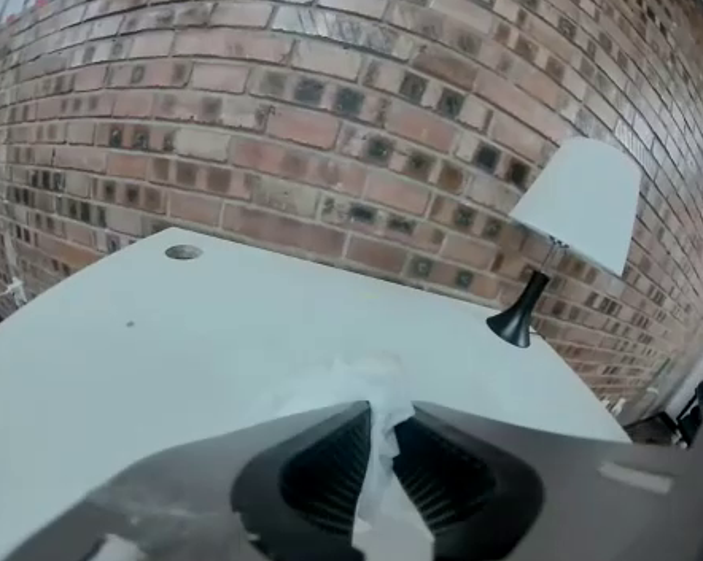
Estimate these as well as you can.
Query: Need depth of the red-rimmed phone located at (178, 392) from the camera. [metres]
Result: No red-rimmed phone in this image
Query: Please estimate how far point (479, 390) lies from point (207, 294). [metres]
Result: About 0.355 m
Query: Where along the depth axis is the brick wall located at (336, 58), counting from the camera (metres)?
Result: About 0.315 m
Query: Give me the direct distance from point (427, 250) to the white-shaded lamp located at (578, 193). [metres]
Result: About 0.277 m
